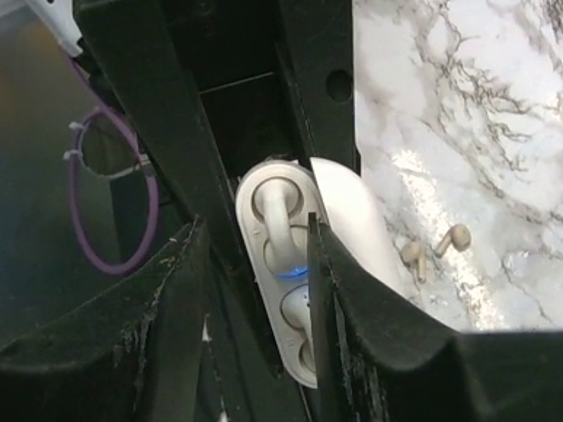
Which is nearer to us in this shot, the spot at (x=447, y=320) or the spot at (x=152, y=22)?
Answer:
The spot at (x=152, y=22)
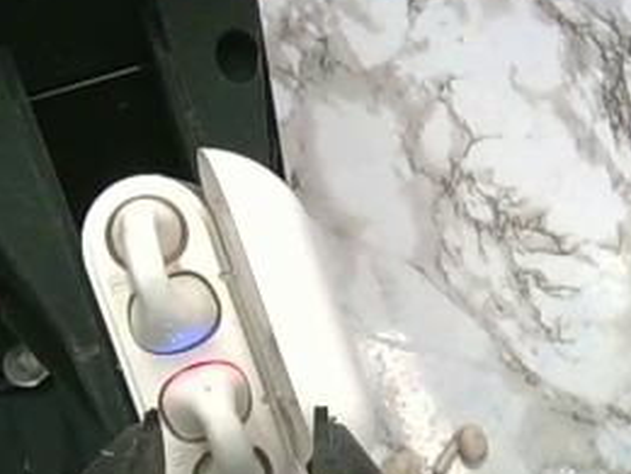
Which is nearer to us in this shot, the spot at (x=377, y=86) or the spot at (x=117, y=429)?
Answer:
The spot at (x=117, y=429)
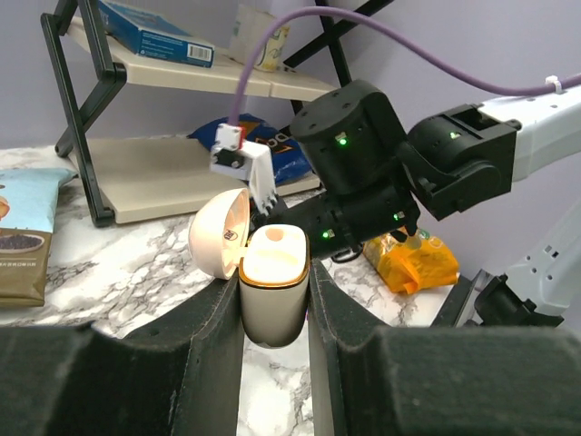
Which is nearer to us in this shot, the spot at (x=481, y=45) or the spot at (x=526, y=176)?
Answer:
The spot at (x=526, y=176)
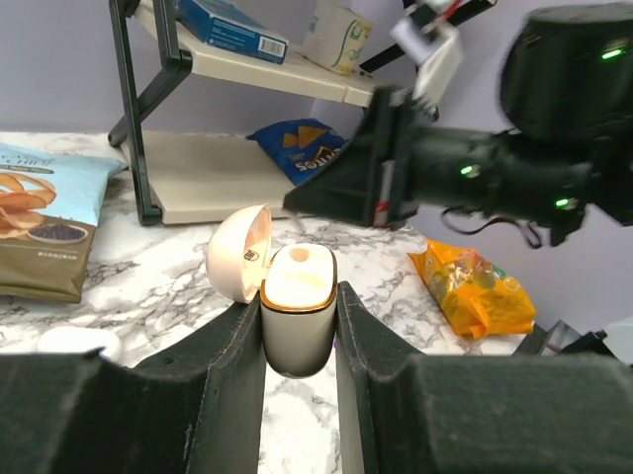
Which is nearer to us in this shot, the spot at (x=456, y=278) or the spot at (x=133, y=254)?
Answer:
The spot at (x=133, y=254)
